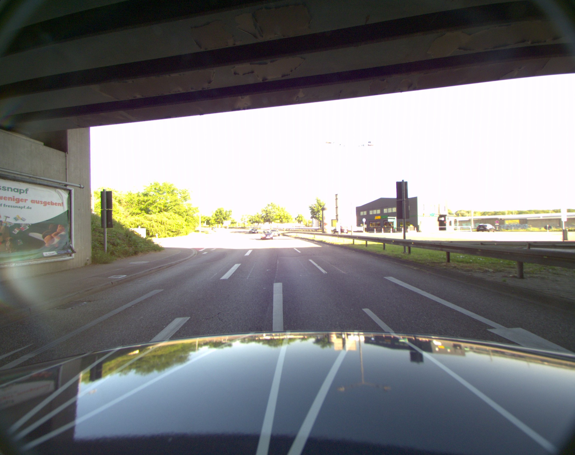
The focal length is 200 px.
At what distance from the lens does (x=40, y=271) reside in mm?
6851

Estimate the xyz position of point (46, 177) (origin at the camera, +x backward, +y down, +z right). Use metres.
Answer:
(-7.08, -1.82, -8.48)

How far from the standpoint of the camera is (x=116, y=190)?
72.0 metres

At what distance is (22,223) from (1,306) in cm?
335

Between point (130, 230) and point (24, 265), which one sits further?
point (130, 230)

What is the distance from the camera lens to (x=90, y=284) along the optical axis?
6199mm

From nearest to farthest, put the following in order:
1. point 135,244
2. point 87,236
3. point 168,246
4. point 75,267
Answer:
point 75,267
point 87,236
point 135,244
point 168,246

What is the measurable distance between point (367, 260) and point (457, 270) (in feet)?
12.2

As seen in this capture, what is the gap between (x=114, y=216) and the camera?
4271 centimetres

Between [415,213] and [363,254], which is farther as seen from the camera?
[415,213]

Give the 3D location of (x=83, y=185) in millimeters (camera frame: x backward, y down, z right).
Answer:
(-8329, -1810, -8465)

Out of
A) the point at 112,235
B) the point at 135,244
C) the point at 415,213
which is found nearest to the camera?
the point at 112,235

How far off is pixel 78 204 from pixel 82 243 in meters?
1.59

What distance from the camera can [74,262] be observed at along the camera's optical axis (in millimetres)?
7952

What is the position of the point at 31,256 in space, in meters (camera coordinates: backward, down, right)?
(-6.53, 0.86, -8.31)

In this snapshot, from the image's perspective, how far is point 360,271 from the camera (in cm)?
732

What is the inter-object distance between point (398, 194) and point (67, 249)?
546 inches

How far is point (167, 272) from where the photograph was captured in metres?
8.73

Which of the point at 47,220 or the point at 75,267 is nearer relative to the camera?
the point at 47,220

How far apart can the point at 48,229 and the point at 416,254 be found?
49.5 feet

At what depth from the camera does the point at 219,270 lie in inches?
344

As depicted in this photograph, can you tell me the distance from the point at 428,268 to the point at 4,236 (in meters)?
13.1

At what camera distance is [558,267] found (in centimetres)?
390
